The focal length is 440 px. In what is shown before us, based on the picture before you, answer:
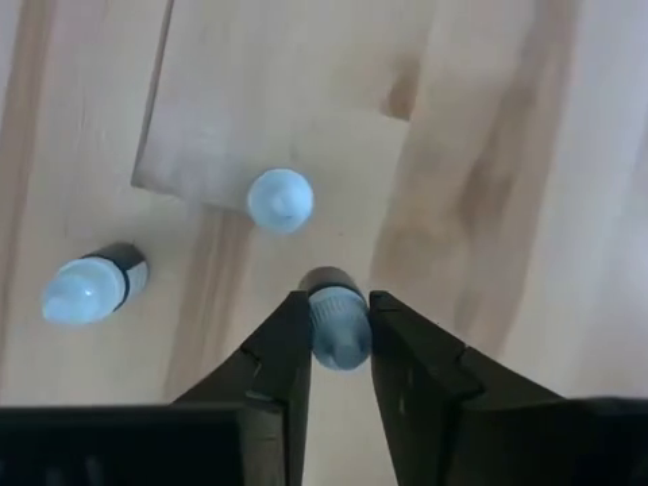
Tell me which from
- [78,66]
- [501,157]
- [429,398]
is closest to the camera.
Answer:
[429,398]

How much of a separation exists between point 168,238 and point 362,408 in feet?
0.311

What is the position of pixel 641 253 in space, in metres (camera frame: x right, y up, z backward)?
(0.122, -0.004, -0.173)

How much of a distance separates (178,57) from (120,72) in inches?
0.77

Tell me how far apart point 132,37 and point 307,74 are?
2.28 inches

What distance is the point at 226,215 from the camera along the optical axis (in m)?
0.150

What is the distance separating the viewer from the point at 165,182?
14.6cm

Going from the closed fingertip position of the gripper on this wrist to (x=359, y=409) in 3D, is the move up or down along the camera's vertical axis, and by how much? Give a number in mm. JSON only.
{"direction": "down", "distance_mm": 44}

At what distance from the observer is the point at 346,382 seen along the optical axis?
163mm

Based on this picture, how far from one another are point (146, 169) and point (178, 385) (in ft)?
0.253

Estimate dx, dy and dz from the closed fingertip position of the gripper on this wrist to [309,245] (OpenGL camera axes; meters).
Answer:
(-0.011, 0.018, -0.046)

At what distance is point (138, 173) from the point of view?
14.4 centimetres

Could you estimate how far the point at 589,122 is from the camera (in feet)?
0.537

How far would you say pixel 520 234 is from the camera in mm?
165

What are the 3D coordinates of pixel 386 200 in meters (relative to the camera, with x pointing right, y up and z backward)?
(0.022, 0.015, -0.157)

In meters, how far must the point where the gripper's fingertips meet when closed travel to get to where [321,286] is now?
0.010

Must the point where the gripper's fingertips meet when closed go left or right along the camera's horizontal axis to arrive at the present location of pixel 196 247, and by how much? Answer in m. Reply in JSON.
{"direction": "left", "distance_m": 0.050}

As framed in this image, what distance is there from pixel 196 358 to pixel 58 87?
102 millimetres

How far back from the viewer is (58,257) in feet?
0.472

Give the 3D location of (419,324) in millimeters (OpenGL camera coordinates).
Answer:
(19, -16, -87)

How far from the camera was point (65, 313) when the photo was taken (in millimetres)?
106

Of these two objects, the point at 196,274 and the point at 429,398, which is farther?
the point at 196,274

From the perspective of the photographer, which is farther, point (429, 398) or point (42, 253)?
point (42, 253)

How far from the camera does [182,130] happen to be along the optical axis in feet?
0.474

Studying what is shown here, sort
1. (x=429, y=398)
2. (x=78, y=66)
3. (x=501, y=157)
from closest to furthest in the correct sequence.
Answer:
(x=429, y=398), (x=78, y=66), (x=501, y=157)

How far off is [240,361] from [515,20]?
0.499 ft
